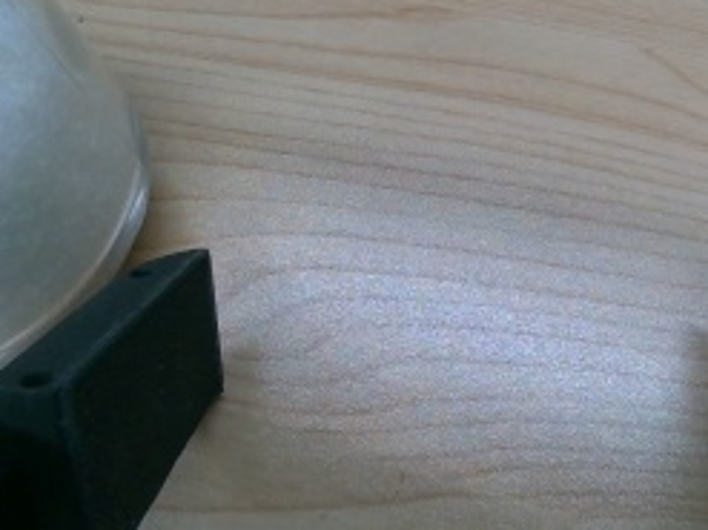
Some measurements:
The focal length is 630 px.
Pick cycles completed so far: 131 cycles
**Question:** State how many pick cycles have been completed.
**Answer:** 131 cycles

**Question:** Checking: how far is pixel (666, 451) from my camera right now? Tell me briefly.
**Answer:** Around 123 mm.

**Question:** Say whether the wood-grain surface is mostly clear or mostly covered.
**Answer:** Mostly clear

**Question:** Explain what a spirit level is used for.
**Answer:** A spirit level is used to check whether a surface is truly horizontal or vertical.

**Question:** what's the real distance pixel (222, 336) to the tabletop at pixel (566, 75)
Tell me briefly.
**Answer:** About 114 mm.

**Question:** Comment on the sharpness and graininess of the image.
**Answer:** Slightly blurry and grainy

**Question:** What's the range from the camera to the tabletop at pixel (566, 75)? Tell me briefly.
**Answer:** 167 mm.

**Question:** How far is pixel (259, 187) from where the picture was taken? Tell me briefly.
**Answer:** 158 mm from the camera.

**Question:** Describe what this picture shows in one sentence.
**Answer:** A pale wood-grain surface fills most of the view, with a dark block-like part that has small holes at the lower left and a rounded, greyish translucent shape behind it.

